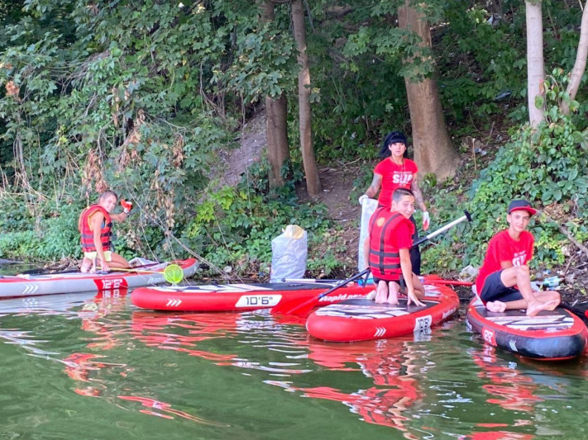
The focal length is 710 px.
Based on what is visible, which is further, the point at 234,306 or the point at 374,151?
the point at 374,151

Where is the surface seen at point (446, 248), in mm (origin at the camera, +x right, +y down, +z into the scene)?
(2084, 394, 9739)

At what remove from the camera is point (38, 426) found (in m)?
4.23

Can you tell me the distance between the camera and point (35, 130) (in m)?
13.9

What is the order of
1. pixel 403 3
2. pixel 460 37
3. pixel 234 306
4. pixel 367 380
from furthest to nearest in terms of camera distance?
pixel 460 37 > pixel 403 3 > pixel 234 306 > pixel 367 380

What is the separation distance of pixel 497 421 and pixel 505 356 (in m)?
1.77

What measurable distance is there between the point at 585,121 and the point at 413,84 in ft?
8.43

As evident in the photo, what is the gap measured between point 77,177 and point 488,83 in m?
7.25

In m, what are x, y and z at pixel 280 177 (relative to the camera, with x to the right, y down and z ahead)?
(-0.24, -0.76, 12.93)

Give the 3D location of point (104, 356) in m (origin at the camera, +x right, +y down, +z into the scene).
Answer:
(-1.57, 1.13, 5.91)

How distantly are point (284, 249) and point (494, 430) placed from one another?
17.4ft

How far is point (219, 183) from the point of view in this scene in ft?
42.5

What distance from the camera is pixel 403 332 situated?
665 centimetres

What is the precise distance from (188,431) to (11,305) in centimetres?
538

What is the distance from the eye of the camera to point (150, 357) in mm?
5870

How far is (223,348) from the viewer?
20.5 ft

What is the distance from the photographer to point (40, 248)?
13527 millimetres

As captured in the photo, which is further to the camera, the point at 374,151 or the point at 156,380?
the point at 374,151

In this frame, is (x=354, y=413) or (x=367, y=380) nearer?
(x=354, y=413)

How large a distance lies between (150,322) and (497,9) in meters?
9.00

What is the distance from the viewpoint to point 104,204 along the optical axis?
9674 millimetres

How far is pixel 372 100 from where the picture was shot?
1298cm

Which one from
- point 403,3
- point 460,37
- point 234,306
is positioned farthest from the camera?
point 460,37
